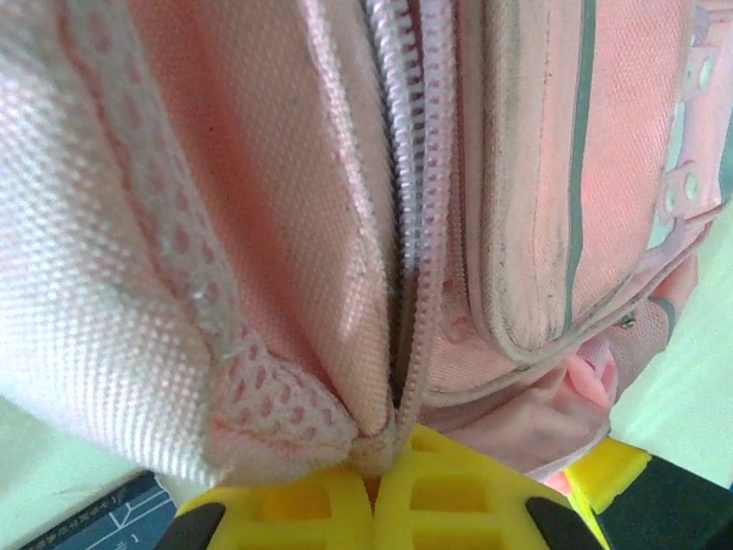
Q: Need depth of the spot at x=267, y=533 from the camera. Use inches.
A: around 2.3 in
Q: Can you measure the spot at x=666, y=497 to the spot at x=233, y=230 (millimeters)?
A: around 205 mm
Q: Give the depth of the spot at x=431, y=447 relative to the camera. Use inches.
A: around 3.1 in
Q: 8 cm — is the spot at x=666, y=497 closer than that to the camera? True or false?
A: false
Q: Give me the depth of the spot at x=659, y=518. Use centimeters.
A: around 18.5 cm
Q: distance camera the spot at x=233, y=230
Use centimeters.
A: around 6.9 cm
